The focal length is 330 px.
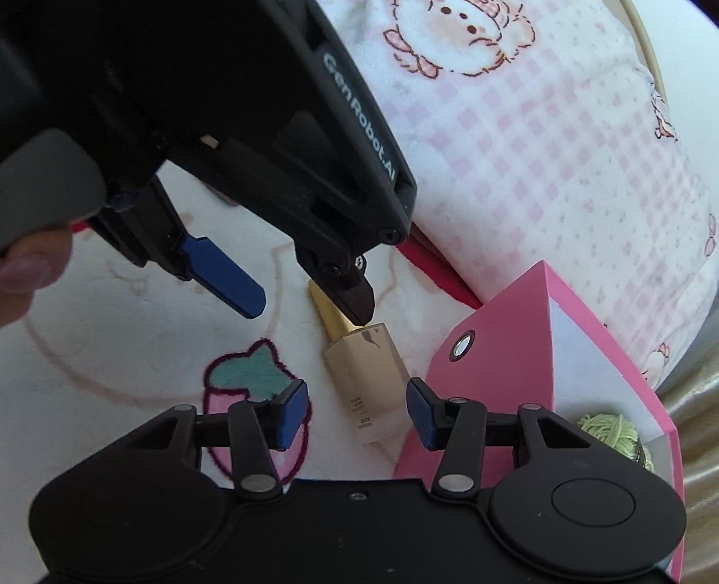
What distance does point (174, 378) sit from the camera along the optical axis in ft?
0.501

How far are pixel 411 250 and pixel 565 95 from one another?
0.210m

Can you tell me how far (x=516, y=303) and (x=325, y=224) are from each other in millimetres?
140

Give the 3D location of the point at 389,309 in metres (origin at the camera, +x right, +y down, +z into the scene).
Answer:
(0.025, -0.002, 0.247)

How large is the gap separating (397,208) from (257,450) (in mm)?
64

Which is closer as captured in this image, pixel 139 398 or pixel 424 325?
pixel 139 398

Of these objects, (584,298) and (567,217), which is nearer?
(567,217)

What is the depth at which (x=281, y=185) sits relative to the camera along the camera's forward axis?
0.083 metres

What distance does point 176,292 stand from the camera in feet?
0.578

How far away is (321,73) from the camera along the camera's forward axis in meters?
0.048

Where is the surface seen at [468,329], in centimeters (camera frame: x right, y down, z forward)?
(7.7, 1.2, 22.0)

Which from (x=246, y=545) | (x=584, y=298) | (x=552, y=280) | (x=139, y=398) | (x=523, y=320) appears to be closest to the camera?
(x=246, y=545)

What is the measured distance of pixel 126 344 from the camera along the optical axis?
146 millimetres

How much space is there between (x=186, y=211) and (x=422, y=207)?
0.585ft

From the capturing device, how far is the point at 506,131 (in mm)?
216

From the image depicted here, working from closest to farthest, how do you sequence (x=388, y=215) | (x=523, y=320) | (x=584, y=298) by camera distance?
1. (x=388, y=215)
2. (x=523, y=320)
3. (x=584, y=298)

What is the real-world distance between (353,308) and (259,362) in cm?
8.0

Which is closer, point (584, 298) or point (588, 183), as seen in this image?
point (588, 183)

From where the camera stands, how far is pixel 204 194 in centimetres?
21.9

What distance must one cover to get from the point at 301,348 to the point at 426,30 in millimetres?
239

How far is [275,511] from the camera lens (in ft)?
0.165

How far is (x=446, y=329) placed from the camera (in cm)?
26.7

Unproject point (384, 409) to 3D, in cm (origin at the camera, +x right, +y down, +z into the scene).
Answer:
(1.6, 5.5, 18.3)
